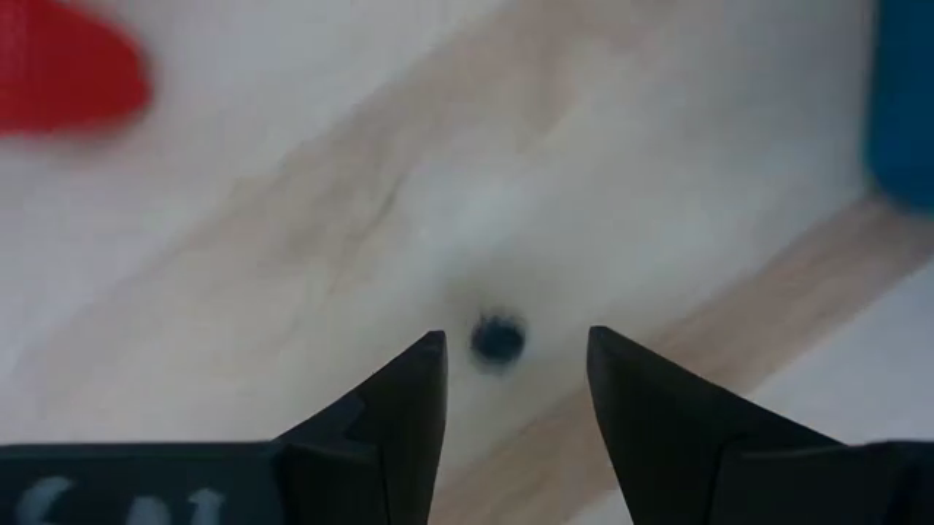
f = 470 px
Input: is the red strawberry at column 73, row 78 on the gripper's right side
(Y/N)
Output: N
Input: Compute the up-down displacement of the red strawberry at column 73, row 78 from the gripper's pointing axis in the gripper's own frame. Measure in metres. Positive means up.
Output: 0.060
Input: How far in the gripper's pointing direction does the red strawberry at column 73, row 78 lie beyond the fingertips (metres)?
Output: 0.023
